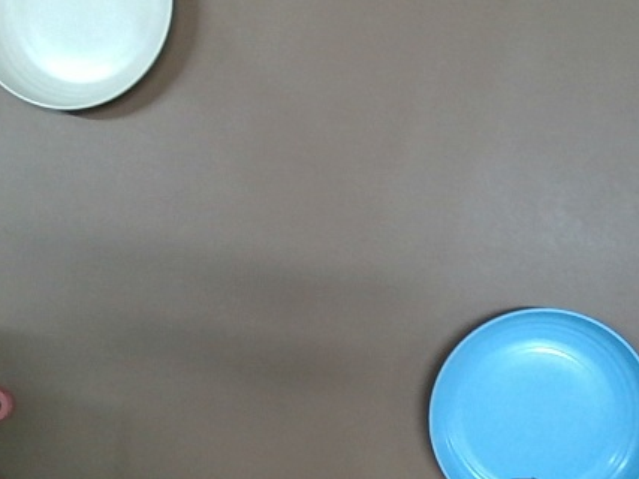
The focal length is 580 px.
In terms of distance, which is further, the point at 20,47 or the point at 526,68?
the point at 20,47

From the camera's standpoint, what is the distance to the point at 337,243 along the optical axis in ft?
1.76

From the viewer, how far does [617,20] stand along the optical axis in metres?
0.49

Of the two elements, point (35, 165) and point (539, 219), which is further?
point (35, 165)

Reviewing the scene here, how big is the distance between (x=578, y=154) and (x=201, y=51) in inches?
14.10

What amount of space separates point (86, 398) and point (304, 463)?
224 millimetres

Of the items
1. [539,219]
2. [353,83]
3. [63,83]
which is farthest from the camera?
[63,83]

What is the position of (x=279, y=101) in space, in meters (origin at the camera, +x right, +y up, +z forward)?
(-0.036, 0.127, 0.549)

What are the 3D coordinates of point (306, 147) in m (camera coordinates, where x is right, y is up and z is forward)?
(-0.011, 0.084, 0.544)

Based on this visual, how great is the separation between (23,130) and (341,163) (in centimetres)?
31.2

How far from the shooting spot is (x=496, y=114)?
1.683 feet

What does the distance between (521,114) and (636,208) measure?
0.434 ft

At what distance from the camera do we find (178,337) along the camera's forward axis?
0.56 meters

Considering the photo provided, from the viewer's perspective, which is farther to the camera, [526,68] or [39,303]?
[39,303]

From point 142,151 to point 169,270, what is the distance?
115 mm

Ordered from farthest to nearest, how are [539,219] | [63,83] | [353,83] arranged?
1. [63,83]
2. [353,83]
3. [539,219]

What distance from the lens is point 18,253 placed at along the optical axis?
59.4 cm

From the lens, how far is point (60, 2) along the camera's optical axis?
584mm

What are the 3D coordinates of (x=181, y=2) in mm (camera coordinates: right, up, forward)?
(-126, 220, 567)

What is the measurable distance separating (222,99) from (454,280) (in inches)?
10.73

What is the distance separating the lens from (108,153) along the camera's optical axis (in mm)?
578

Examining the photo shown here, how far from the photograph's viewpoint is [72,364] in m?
0.58

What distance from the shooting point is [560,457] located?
0.49m
